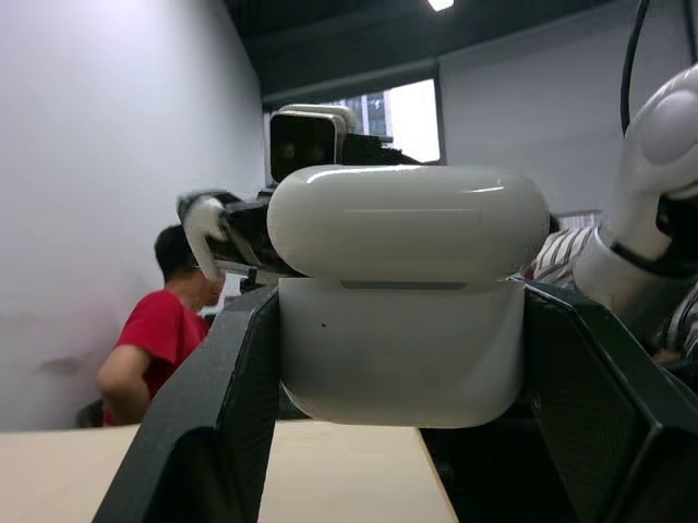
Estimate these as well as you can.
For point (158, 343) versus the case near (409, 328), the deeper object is point (158, 343).
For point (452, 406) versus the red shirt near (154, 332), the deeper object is the red shirt near (154, 332).
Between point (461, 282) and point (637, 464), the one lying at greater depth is point (461, 282).
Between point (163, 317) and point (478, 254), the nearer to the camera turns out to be point (478, 254).
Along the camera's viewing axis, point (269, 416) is 0.083 m out.
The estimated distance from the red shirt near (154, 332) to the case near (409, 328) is 0.990 m.
